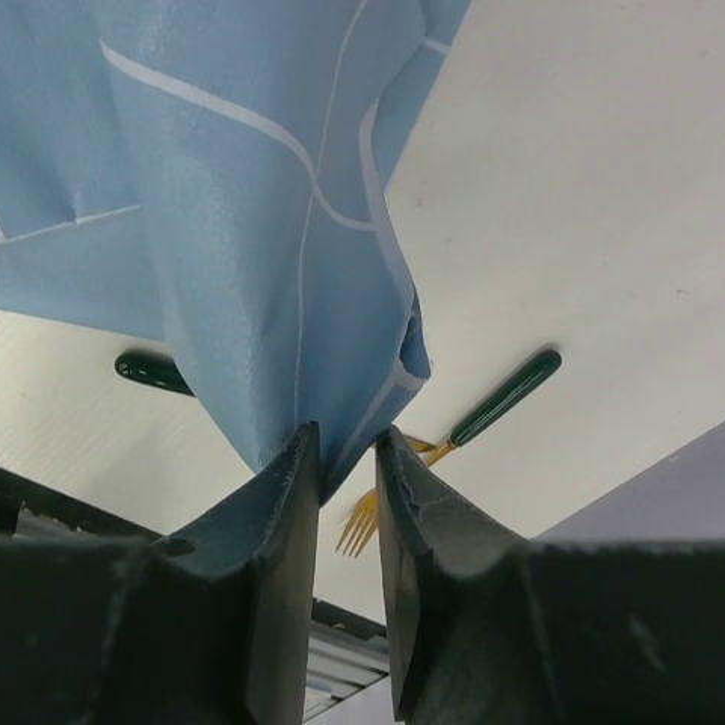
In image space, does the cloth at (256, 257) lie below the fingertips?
No.
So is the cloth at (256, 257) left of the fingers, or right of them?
left
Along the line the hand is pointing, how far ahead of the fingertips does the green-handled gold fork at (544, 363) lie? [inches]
5.1
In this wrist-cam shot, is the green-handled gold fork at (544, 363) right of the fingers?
Yes.
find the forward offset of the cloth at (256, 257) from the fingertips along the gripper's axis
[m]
0.030
